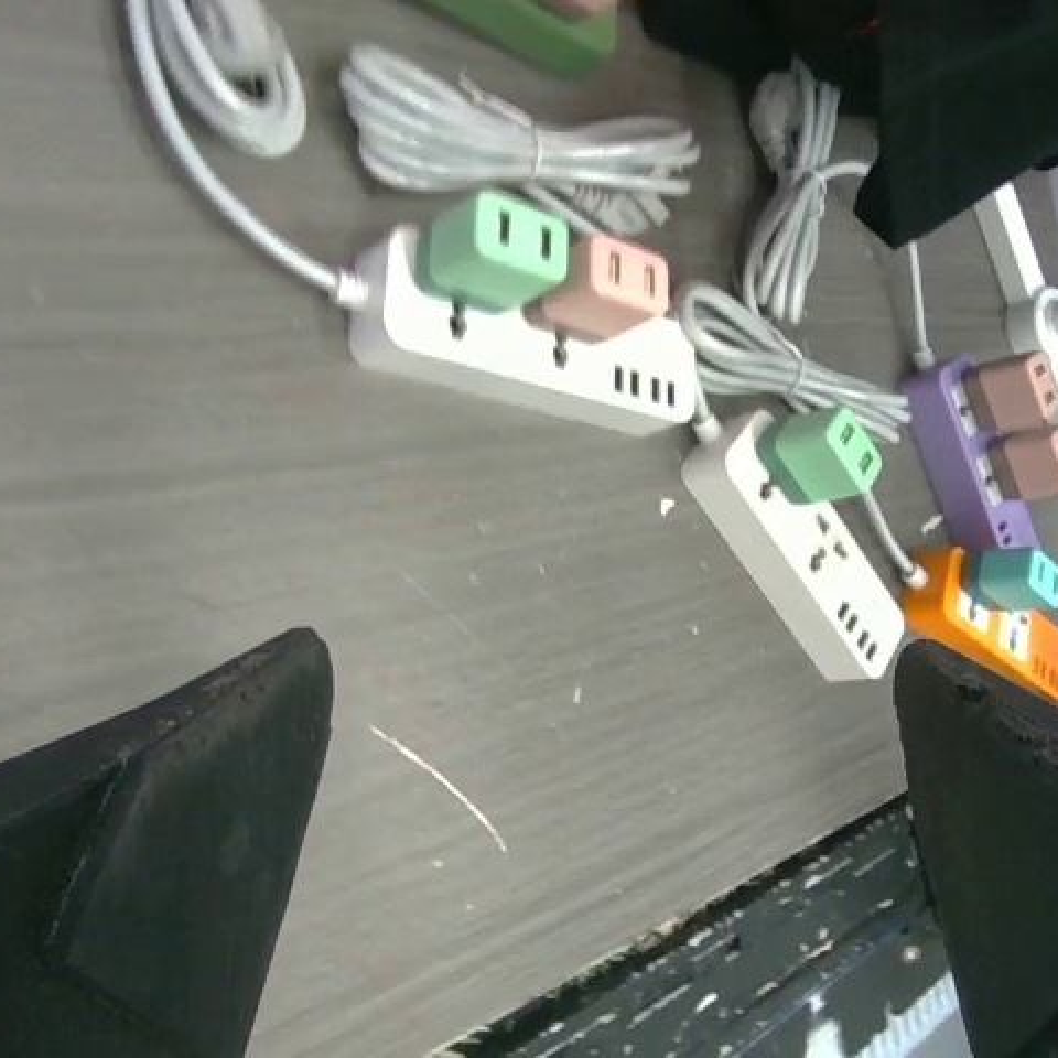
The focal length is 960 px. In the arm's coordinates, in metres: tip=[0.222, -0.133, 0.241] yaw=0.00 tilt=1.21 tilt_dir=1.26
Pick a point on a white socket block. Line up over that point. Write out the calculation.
White socket block: pixel (616, 384)
Spot straight below the gripper: (190, 704)
Gap right in the picture: about 0.155 m
Gap up in the picture: about 0.143 m
Picture right, in the arm's axes = (cos(yaw), sin(yaw)) = (cos(0.00), sin(0.00)) = (1.000, 0.000)
Picture up, in the arm's axes = (-sin(yaw), cos(yaw)) = (0.000, 1.000)
Move = gap right * picture right + gap up * picture up = 0.155 * (1.000, 0.000) + 0.143 * (0.000, 1.000) = (0.155, 0.143) m
Goal = tip + move = (0.222, -0.133) + (0.155, 0.143) = (0.377, 0.010) m
Length of the move = sqrt(0.155^2 + 0.143^2) = 0.211 m
Lined up before moving (within 0.02 m)? 0.211 >= 0.02, so no
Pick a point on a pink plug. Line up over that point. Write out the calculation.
Pink plug: pixel (616, 292)
Spot straight below the gripper: (190, 704)
Gap right in the picture: about 0.118 m
Gap up in the picture: about 0.157 m
Picture right, in the arm's axes = (cos(yaw), sin(yaw)) = (cos(0.00), sin(0.00)) = (1.000, 0.000)
Picture up, in the arm's axes = (-sin(yaw), cos(yaw)) = (0.000, 1.000)
Move = gap right * picture right + gap up * picture up = 0.118 * (1.000, 0.000) + 0.157 * (0.000, 1.000) = (0.118, 0.157) m
Goal = tip + move = (0.222, -0.133) + (0.118, 0.157) = (0.340, 0.024) m
Length of the move = sqrt(0.118^2 + 0.157^2) = 0.196 m
Lined up before moving (within 0.02 m)? 0.196 >= 0.02, so no
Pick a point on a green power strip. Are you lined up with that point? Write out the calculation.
Green power strip: pixel (558, 42)
Spot straight below the gripper: (190, 704)
Gap right in the picture: about 0.119 m
Gap up in the picture: about 0.299 m
Picture right, in the arm's axes = (cos(yaw), sin(yaw)) = (cos(0.00), sin(0.00)) = (1.000, 0.000)
Picture up, in the arm's axes = (-sin(yaw), cos(yaw)) = (0.000, 1.000)
Move = gap right * picture right + gap up * picture up = 0.119 * (1.000, 0.000) + 0.299 * (0.000, 1.000) = (0.119, 0.299) m
Goal = tip + move = (0.222, -0.133) + (0.119, 0.299) = (0.341, 0.166) m
Length of the move = sqrt(0.119^2 + 0.299^2) = 0.322 m
Lined up (within 0.02 m)? 0.322 >= 0.02, so no
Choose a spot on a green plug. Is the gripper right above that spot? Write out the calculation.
Green plug: pixel (816, 450)
Spot straight below the gripper: (190, 704)
Gap right in the picture: about 0.248 m
Gap up in the picture: about 0.123 m
Picture right, in the arm's axes = (cos(yaw), sin(yaw)) = (cos(0.00), sin(0.00)) = (1.000, 0.000)
Picture up, in the arm's axes = (-sin(yaw), cos(yaw)) = (0.000, 1.000)
Move = gap right * picture right + gap up * picture up = 0.248 * (1.000, 0.000) + 0.123 * (0.000, 1.000) = (0.248, 0.123) m
Goal = tip + move = (0.222, -0.133) + (0.248, 0.123) = (0.470, -0.010) m
Length of the move = sqrt(0.248^2 + 0.123^2) = 0.277 m
Lined up (within 0.02 m)? 0.277 >= 0.02, so no
